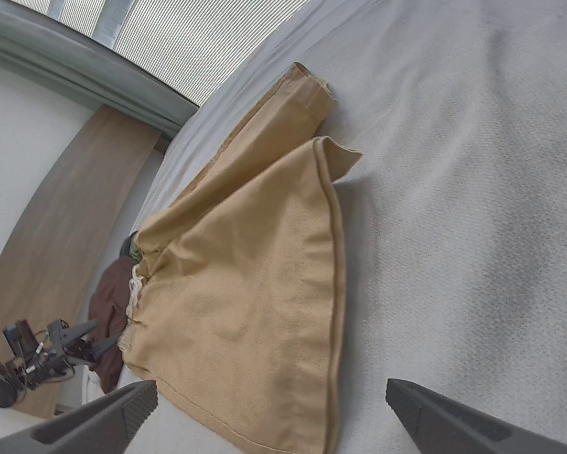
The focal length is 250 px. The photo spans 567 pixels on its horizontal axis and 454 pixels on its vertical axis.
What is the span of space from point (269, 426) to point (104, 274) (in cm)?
65.3

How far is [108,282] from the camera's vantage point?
20.97 inches

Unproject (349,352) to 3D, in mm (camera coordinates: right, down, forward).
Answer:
(36, 65, 118)

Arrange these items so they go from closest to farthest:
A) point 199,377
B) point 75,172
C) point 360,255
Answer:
1. point 360,255
2. point 199,377
3. point 75,172

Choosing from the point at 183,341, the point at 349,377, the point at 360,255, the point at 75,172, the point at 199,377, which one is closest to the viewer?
the point at 349,377

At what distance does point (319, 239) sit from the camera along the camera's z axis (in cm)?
13.1

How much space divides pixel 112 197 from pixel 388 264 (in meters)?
1.251

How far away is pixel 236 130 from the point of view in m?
0.416

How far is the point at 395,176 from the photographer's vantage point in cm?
14.8

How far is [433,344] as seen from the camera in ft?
0.298

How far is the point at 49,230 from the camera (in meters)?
0.768

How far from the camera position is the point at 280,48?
0.579m

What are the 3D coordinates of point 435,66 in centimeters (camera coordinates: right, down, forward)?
(11.9, -12.8, 16.1)

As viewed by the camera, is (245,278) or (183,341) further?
(183,341)

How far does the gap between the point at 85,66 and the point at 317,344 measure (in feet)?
5.067

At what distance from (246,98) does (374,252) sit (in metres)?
0.508

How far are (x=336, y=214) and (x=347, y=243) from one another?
0.105ft

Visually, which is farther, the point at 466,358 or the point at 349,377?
the point at 349,377

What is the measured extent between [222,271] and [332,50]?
33.9 cm

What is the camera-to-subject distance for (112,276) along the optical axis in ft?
1.781

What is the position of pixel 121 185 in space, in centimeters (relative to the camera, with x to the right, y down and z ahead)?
(-78.7, -22.3, 107.0)

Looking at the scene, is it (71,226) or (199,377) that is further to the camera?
(71,226)

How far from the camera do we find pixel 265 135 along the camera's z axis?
21.3cm
